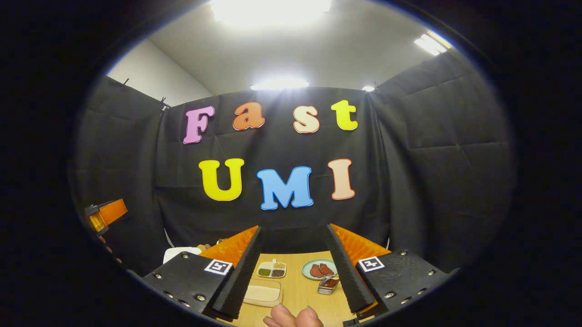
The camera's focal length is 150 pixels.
Input: Which of pixel (259,76) and the divided dish seen at (272,270) is the camera farther from?
[1] pixel (259,76)
[2] the divided dish seen at (272,270)
Output: [1]
Input: Which of pixel (413,182) and pixel (388,228) is the camera farther from?
[1] pixel (413,182)
[2] pixel (388,228)
Output: [2]
Input: Which of pixel (273,91) and pixel (194,190) is the camera farther from?
[1] pixel (194,190)
[2] pixel (273,91)
Output: [2]
